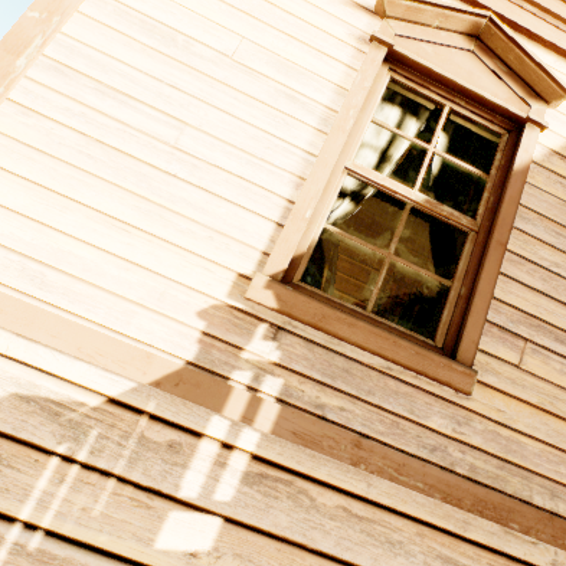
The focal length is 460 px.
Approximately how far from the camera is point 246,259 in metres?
2.43

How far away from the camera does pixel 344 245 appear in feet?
19.0

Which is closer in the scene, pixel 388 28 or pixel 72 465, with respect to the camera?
pixel 72 465

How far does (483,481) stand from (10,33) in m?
3.35

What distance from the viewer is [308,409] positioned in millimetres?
2299

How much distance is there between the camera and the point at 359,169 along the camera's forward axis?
8.83 feet

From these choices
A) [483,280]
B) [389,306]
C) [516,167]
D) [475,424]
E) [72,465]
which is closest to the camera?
[72,465]

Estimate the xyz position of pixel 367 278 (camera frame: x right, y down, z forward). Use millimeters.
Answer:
(1101, -59, 5735)

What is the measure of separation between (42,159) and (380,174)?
178 centimetres

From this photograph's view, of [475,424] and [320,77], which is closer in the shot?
[475,424]

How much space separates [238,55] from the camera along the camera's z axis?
2.69m

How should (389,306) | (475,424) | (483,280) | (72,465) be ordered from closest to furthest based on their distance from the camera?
(72,465) → (475,424) → (483,280) → (389,306)

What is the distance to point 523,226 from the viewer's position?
2642 mm

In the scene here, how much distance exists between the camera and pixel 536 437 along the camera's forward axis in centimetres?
237

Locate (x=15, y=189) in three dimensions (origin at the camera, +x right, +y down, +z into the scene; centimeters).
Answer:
(-125, -45, 240)

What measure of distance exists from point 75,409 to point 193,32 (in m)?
2.08

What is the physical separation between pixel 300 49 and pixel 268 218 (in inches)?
43.5

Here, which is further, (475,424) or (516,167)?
(516,167)

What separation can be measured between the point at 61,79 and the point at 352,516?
104 inches

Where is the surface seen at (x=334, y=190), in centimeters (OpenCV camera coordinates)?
(32, -55, 268)

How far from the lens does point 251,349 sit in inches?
92.0

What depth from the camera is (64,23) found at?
2601 mm

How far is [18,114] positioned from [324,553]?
2.59 metres
